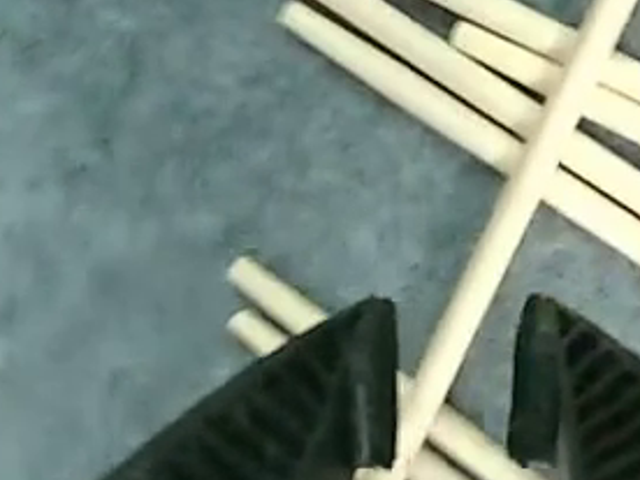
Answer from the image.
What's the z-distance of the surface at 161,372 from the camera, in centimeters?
18.4 cm
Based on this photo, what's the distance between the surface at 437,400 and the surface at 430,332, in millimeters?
11 mm
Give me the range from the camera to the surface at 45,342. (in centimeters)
19.0 cm
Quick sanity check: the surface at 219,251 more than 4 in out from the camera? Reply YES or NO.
YES
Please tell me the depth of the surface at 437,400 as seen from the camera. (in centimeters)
16.5 cm
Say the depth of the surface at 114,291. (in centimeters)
18.5 cm
